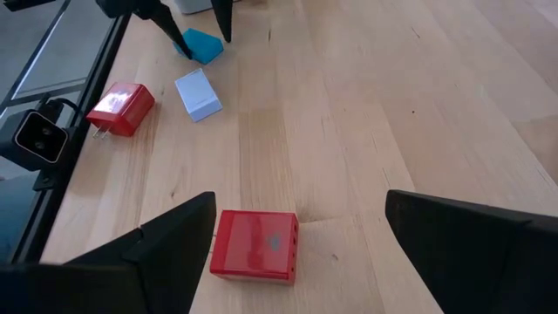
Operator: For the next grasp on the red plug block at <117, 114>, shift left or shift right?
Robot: left
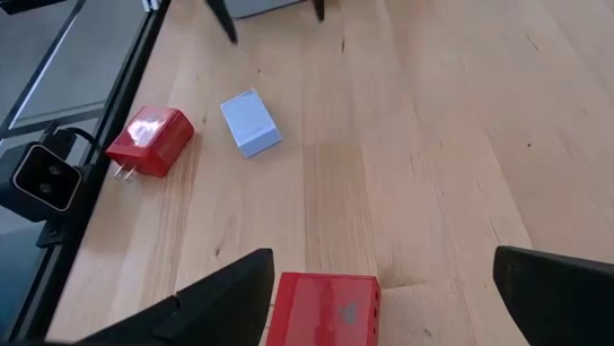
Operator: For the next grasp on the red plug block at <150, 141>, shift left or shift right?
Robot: left
